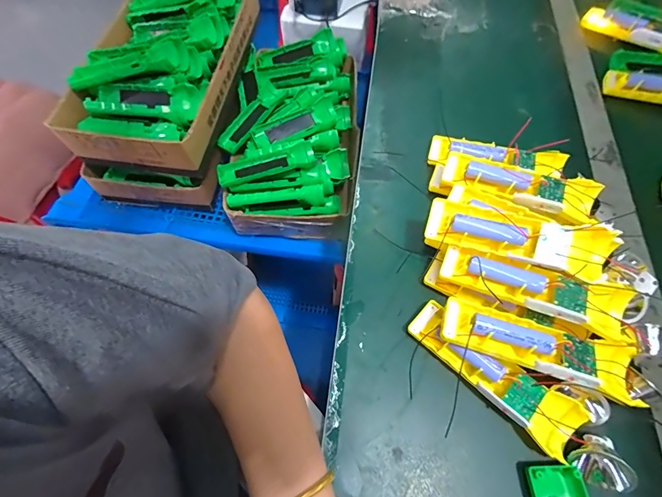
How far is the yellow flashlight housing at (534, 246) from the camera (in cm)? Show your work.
Endpoints: (428, 216), (609, 256)
Actual size ≈ 18.0 cm
Size in the image = √((609 − 428)² + (256 − 216)²) = 185 px
Focal length ≈ 340 px
Depth = focal length × actual size ÷ size in the image = 340 × 18.0 ÷ 185 = 33.1 cm
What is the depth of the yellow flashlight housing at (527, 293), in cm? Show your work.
Endpoints: (440, 266), (625, 313)
Actual size ≈ 18.0 cm
Size in the image = √((625 − 440)² + (313 − 266)²) = 191 px
Depth = focal length × actual size ÷ size in the image = 340 × 18.0 ÷ 191 = 32.0 cm
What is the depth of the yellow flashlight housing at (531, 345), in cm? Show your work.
Endpoints: (440, 334), (645, 402)
Actual size ≈ 19.4 cm
Size in the image = √((645 − 440)² + (402 − 334)²) = 216 px
Depth = focal length × actual size ÷ size in the image = 340 × 19.4 ÷ 216 = 30.5 cm
